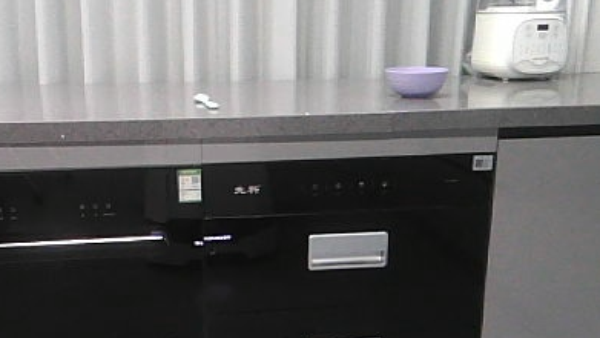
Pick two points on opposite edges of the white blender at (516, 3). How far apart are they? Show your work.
True size ~ 21.2 cm
Edges: (478, 3), (565, 5)
Apparent size = sqrt((565 - 478)**2 + (5 - 3)**2) = 87 px
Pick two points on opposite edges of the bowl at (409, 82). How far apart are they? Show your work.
True size ~ 11.0 cm
Edges: (389, 82), (444, 82)
Apparent size = 444 - 389 = 55 px
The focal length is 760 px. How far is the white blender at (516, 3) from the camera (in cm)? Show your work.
Depth = focal length * true size / apparent size = 760 * 21.2 / 87 = 185.2 cm
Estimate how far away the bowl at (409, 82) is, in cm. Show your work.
Depth = focal length * true size / apparent size = 760 * 11.0 / 55 = 152.0 cm
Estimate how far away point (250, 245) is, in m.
1.471
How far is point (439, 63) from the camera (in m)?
2.091
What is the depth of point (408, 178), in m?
1.470
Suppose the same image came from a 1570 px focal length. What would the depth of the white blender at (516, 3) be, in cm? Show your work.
Depth = focal length * true size / apparent size = 1570 * 21.2 / 87 = 382.6 cm
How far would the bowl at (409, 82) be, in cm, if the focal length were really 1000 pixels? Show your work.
Depth = focal length * true size / apparent size = 1000 * 11.0 / 55 = 200.0 cm
